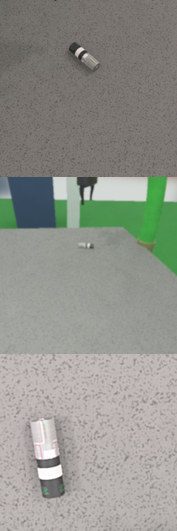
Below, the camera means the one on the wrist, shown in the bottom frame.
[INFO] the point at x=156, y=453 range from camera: 13.3 inches
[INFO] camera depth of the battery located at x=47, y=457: 12.0 inches
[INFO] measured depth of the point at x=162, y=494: 13.6 inches
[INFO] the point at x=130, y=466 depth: 13.3 inches
